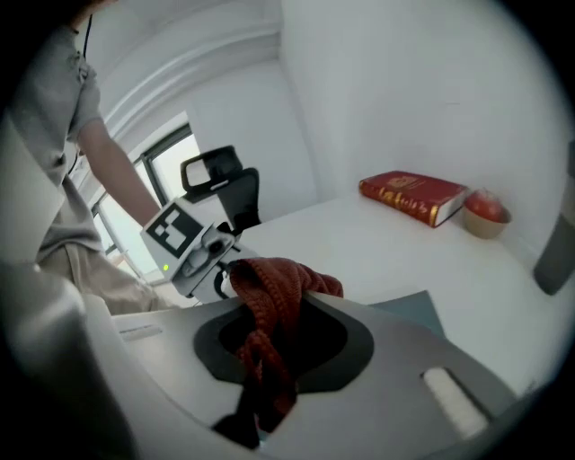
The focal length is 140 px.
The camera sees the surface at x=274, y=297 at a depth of 8 cm.
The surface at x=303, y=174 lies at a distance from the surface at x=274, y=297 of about 145 cm.
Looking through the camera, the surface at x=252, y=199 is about 92 cm away.
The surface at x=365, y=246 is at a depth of 24 cm.
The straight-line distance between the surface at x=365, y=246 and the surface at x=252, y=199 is 82 cm.
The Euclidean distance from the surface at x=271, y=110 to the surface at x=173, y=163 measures 152 cm.
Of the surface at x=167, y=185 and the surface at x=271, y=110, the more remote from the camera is the surface at x=167, y=185.
